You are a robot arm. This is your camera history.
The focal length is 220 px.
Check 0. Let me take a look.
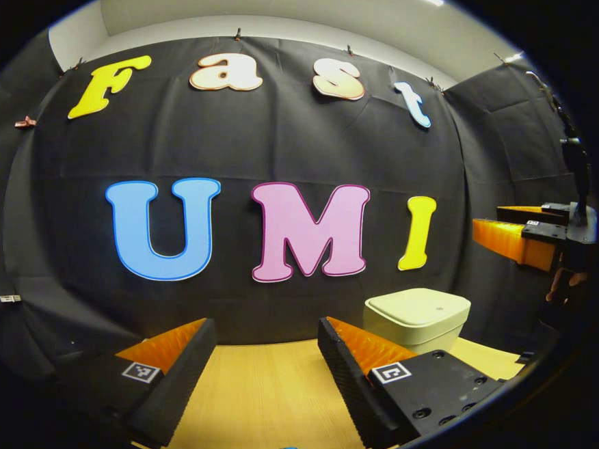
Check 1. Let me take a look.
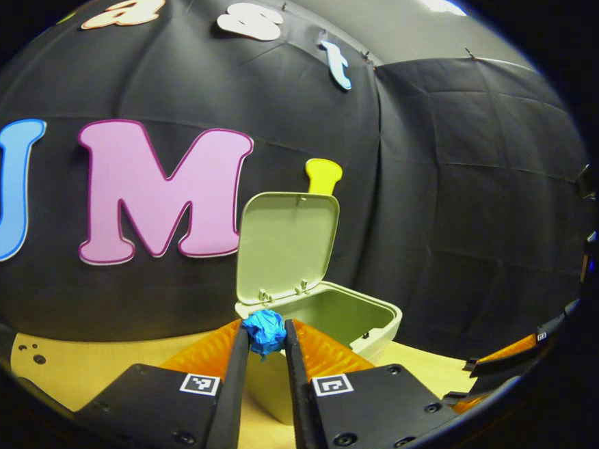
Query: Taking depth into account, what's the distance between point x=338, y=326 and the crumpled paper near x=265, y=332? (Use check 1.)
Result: About 0.314 m.
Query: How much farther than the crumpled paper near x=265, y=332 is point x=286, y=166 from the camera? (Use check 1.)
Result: Point x=286, y=166 is 0.431 m farther back.
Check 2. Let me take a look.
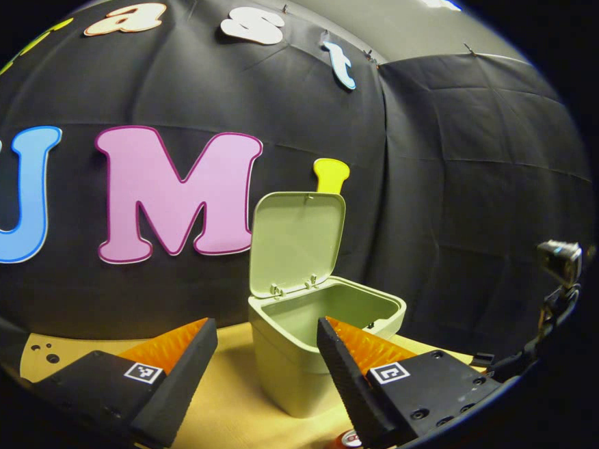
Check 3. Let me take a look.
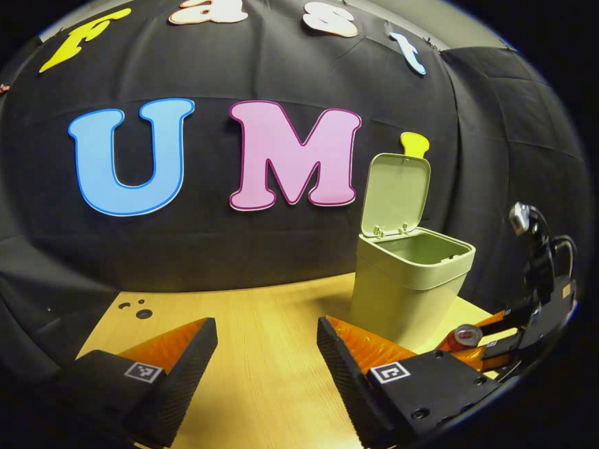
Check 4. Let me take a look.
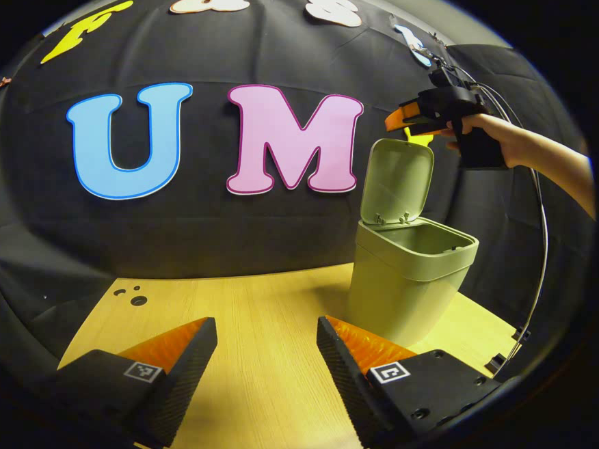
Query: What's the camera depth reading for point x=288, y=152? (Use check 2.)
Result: The camera is 0.548 m from point x=288, y=152.
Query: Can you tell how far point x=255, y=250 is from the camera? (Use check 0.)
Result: About 0.578 m.
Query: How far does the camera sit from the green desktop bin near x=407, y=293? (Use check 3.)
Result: Close to 0.319 m.
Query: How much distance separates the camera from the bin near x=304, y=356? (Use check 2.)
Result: It's roughly 0.204 m from the lens.
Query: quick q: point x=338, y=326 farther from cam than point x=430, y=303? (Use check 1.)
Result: Nope
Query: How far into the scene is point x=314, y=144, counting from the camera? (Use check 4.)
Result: Around 0.521 m.
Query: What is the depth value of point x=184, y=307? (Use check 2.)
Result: I'd say 0.452 m.
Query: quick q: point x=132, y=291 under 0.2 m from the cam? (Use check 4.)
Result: Nope
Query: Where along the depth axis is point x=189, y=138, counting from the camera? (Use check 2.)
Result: Roughly 0.371 m.
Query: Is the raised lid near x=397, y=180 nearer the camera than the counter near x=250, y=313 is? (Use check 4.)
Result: Yep
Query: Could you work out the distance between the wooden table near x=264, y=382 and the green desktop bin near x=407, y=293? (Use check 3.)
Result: Estimated: 0.334 m.
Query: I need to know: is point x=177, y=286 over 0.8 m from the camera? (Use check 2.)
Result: Nope
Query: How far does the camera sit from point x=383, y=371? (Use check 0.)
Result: About 0.067 m from the camera.
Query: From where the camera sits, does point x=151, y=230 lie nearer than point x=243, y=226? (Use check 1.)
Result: Nope
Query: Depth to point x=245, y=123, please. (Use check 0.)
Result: Approximately 0.553 m.
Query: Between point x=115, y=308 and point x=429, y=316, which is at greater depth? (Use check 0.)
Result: The more distant is point x=115, y=308.
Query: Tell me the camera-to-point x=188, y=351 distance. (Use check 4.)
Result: 0.084 m from the camera.
